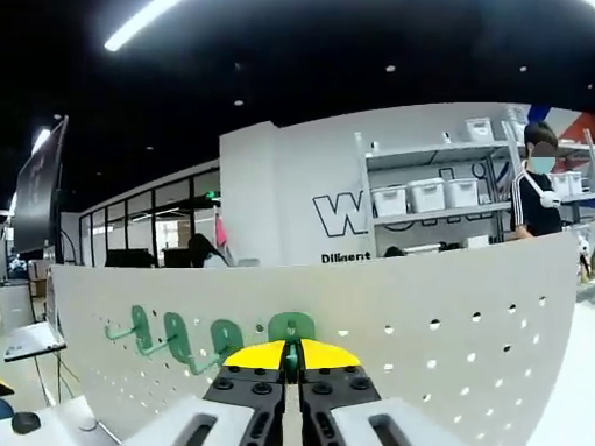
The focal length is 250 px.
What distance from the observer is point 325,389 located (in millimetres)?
70

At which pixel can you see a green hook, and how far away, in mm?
[291,328], 121 mm

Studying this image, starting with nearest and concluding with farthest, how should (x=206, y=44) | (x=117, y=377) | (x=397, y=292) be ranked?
(x=397, y=292) → (x=117, y=377) → (x=206, y=44)

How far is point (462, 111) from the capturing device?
223.3cm

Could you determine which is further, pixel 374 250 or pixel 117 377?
pixel 374 250

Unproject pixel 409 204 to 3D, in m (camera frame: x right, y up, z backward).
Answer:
(0.939, 0.157, -1.917)

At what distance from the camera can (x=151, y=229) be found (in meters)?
4.035

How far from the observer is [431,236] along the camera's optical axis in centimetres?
221.2

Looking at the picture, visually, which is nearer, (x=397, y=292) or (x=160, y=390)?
(x=397, y=292)

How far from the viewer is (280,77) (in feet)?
7.109

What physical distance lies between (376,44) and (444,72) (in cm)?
86.5

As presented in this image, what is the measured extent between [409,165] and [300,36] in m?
1.615

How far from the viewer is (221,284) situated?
152 mm

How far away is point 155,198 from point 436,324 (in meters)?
4.866

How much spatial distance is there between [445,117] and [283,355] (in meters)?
3.098

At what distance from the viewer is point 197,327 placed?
0.518 ft

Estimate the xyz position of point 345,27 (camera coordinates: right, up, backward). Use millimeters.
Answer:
(411, 1611, -1528)

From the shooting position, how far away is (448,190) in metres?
1.787
